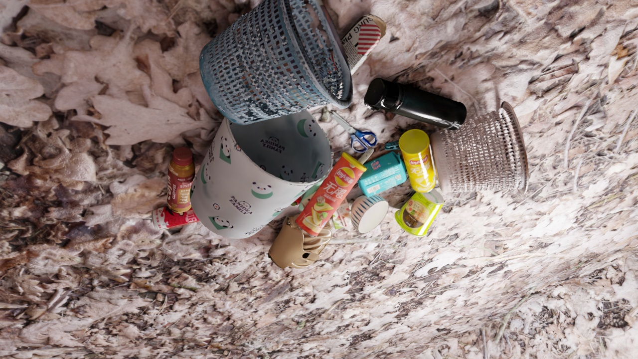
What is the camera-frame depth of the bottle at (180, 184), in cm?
101.1
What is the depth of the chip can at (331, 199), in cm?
112.8
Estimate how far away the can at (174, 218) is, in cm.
110.9
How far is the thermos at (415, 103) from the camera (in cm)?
102.0
